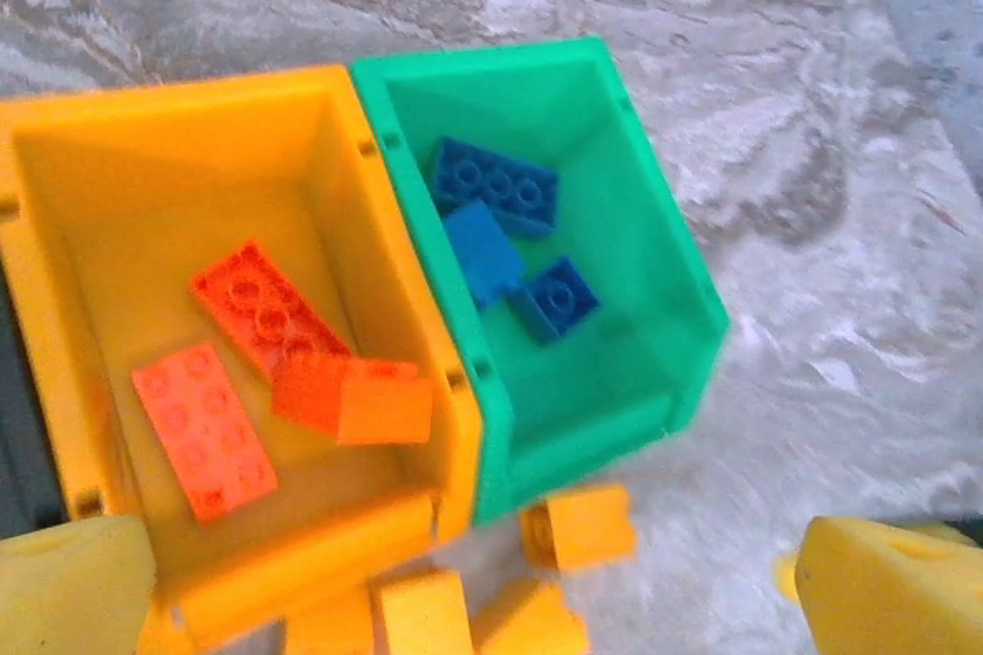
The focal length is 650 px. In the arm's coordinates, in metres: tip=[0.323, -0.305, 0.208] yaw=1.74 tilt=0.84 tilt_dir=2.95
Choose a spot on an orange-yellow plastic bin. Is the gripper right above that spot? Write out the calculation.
Orange-yellow plastic bin: pixel (27, 243)
Where the gripper would land: (318, 540)
Offset right in the image ≈ -0.094 m
Offset up in the image ≈ 0.080 m
Image right, in the arm's axes = (cos(yaw), sin(yaw)) = (cos(1.74), sin(1.74)) = (-0.168, 0.986)
Image up, in the arm's axes = (-sin(yaw), cos(yaw)) = (-0.986, -0.168)
Move = offset right × image right + offset up × image up = -0.094 × (-0.168, 0.986) + 0.080 × (-0.986, -0.168) = (-0.063, -0.106) m
Target = tip + move = (0.323, -0.305) + (-0.063, -0.106) = (0.260, -0.411) m
Distance to move = √((-0.063)² + (-0.106)²) = 0.123 m
Lined up (within 0.02 m)? 0.123 ≥ 0.02, so no
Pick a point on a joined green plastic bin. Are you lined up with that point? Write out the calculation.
Joined green plastic bin: pixel (656, 243)
Where the gripper would land: (318, 540)
Offset right in the image ≈ 0.132 m
Offset up in the image ≈ 0.121 m
Image right, in the arm's axes = (cos(yaw), sin(yaw)) = (cos(1.74), sin(1.74)) = (-0.168, 0.986)
Image up, in the arm's axes = (-sin(yaw), cos(yaw)) = (-0.986, -0.168)
Move = offset right × image right + offset up × image up = 0.132 × (-0.168, 0.986) + 0.121 × (-0.986, -0.168) = (-0.141, 0.110) m
Target = tip + move = (0.323, -0.305) + (-0.141, 0.110) = (0.182, -0.195) m
Distance to move = √((-0.141)² + 0.110²) = 0.179 m
Lined up (within 0.02 m)? 0.179 ≥ 0.02, so no
